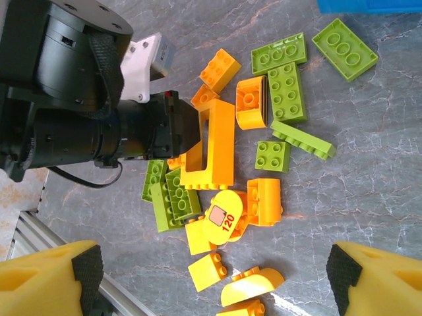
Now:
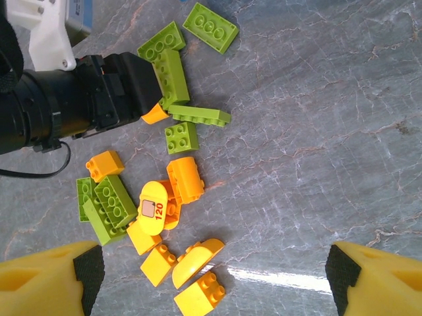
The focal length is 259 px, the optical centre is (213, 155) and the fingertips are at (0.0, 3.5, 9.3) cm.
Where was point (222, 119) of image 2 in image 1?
[328, 153]
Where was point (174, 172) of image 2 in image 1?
[258, 190]
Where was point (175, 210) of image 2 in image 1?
[242, 225]
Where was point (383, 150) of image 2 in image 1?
out of view
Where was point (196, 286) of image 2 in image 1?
[245, 312]
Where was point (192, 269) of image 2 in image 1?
[246, 295]
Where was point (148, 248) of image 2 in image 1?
[202, 252]
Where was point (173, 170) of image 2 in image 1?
[258, 188]
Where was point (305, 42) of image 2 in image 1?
out of view
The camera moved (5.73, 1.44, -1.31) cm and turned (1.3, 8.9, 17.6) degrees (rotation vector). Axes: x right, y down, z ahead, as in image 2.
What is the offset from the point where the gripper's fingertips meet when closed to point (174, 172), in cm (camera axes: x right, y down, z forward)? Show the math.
In image 1: (258, 190)
Lens distortion: small
Corrected for the turn = (258, 190) rotated by (-1.3, -8.9, -17.6) degrees = (227, 186)
Parallax in x = 227 − 174 = 53 px
Pixels from centre = 227 − 213 = 14 px
Depth = (focal length × move right − pixels from centre × move ahead) / parallax = (259 × 5.73 − 14 × (-1.31)) / 53 = (1484.07 − (-18.34)) / 53 = 1502.41 / 53 = 28.3 cm
Right of the camera = (x − centre x) × depth / focal length = (174 − 213) × 28.3 / 259 = -4.3 cm
Down from the camera = (y − centre y) × depth / focal length = (172 − 155) × 28.3 / 259 = 1.9 cm
Offset = (right, down, depth) − fingertips = (-4.3, 1.9, 28.3) − (0.0, 3.5, 9.3) = (-4.3, -1.6, 19.0) cm
Is that point where the fingertips would close? no
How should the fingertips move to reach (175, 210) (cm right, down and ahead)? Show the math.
In image 1: (242, 225)
Lens distortion: small
Corrected for the turn = (242, 225) rotated by (-1.3, -8.9, -17.6) degrees = (223, 225)
Parallax in x = 223 − 175 = 48 px
Pixels from centre = 223 − 213 = 10 px
Depth = (focal length × move right − pixels from centre × move ahead) / parallax = (259 × 5.73 − 10 × (-1.31)) / 48 = (1484.07 − (-13.1)) / 48 = 1497.17 / 48 = 31.2 cm
Right of the camera ≈ -4.7 cm
Down from the camera ≈ 6.6 cm
Offset = (right, down, depth) − fingertips = (-4.7, 6.6, 31.2) − (0.0, 3.5, 9.3) = (-4.7, 3.1, 21.9) cm
Is that point where the fingertips would close? no
